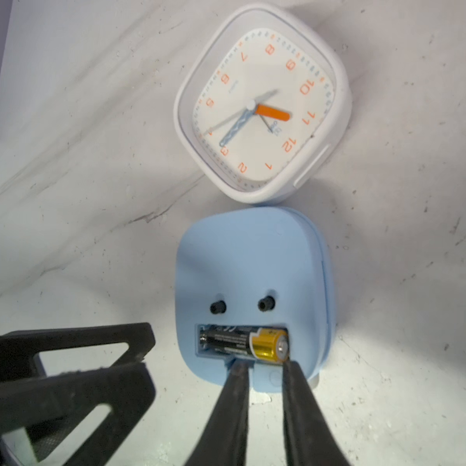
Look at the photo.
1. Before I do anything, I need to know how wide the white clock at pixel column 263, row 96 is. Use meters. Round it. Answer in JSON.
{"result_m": 0.09}
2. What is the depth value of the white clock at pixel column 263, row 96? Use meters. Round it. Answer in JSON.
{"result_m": 0.15}
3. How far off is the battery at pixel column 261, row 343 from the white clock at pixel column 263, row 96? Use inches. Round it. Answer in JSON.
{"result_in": 5}
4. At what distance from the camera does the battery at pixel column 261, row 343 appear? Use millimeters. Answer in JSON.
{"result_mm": 125}
